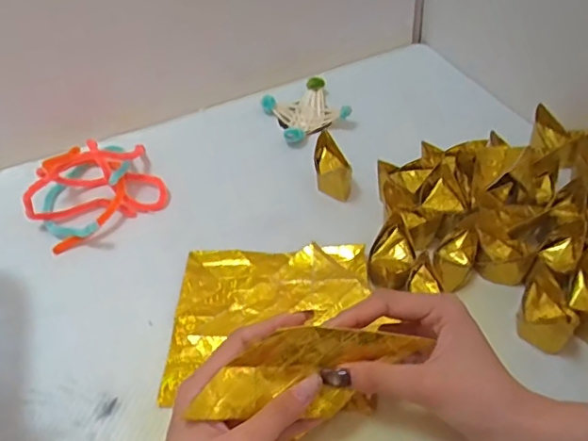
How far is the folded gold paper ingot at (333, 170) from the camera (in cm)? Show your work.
Opposite edges: (327, 130), (338, 201)
Actual size ≈ 6.7 cm
Apparent size = √((338 - 327)² + (201 - 130)²) = 72 px
Focal length ≈ 550 px
Distance from the camera = focal length · actual size / apparent size = 550 · 6.7 / 72 = 51.2 cm
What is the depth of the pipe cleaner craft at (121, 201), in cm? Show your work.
Opposite edges: (23, 206), (145, 154)
Actual size ≈ 12.0 cm
Apparent size = √((145 - 23)² + (206 - 154)²) = 133 px
Distance from the camera = focal length · actual size / apparent size = 550 · 12.0 / 133 = 49.6 cm
